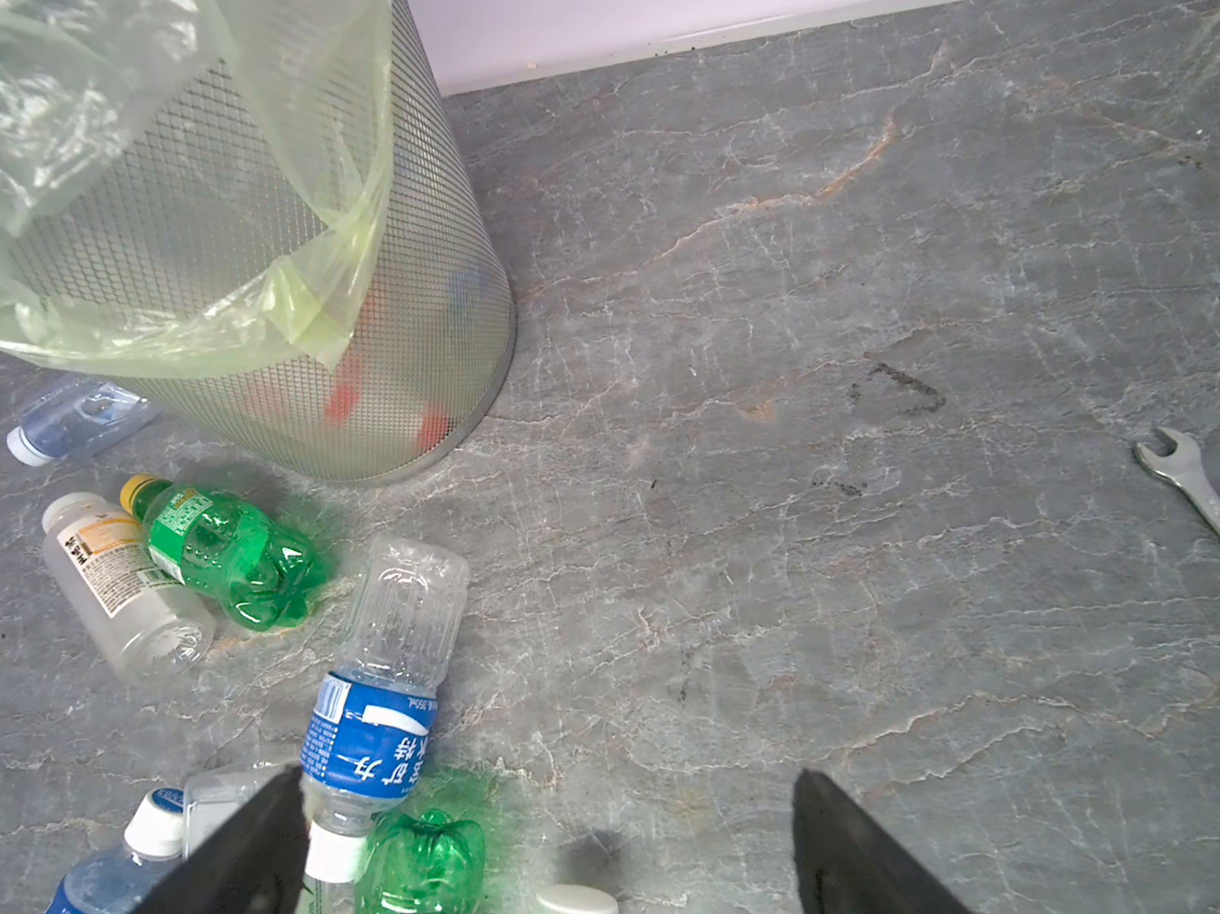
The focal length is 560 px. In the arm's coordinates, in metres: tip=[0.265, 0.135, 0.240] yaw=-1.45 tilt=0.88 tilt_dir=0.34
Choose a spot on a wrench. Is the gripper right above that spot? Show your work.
Wrench: pixel (1177, 465)
Spot straight below the gripper: (652, 749)
Error right in the image: about 0.268 m
Error up in the image: about 0.121 m
Image right, in the arm's axes = (cos(yaw), sin(yaw)) = (cos(-1.45), sin(-1.45)) = (0.121, -0.993)
Image up, in the arm's axes = (-sin(yaw), cos(yaw)) = (0.993, 0.121)
Move = error right * image right + error up * image up = 0.268 * (0.121, -0.993) + 0.121 * (0.993, 0.121) = (0.153, -0.251) m
Goal = tip + move = (0.265, 0.135) + (0.153, -0.251) = (0.418, -0.116) m
Distance to move = sqrt(0.153^2 + (-0.251)^2) = 0.294 m
Lined up (within 0.02 m)? 0.294 >= 0.02, so no
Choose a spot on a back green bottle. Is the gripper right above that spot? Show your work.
Back green bottle: pixel (250, 562)
Spot straight below the gripper: (652, 749)
Error right in the image: about -0.225 m
Error up in the image: about 0.098 m
Image right, in the arm's axes = (cos(yaw), sin(yaw)) = (cos(-1.45), sin(-1.45)) = (0.121, -0.993)
Image up, in the arm's axes = (-sin(yaw), cos(yaw)) = (0.993, 0.121)
Move = error right * image right + error up * image up = -0.225 * (0.121, -0.993) + 0.098 * (0.993, 0.121) = (0.070, 0.235) m
Goal = tip + move = (0.265, 0.135) + (0.070, 0.235) = (0.335, 0.370) m
Distance to move = sqrt(0.070^2 + 0.235^2) = 0.245 m
Lined up (within 0.02 m)? 0.245 >= 0.02, so no
